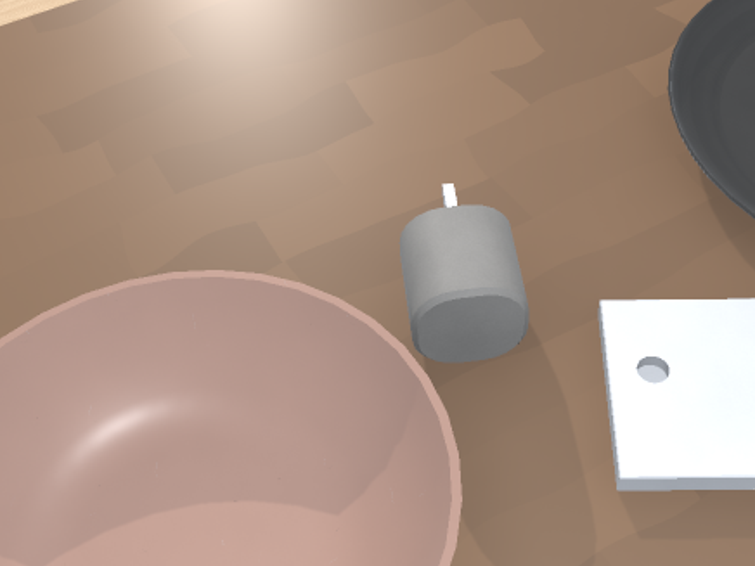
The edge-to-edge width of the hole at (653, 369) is 0.011 m.
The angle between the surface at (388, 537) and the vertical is 53°.
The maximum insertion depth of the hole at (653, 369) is 0.005 m.
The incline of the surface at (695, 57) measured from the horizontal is 25°.
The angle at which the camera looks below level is 50°.
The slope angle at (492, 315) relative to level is 90°.
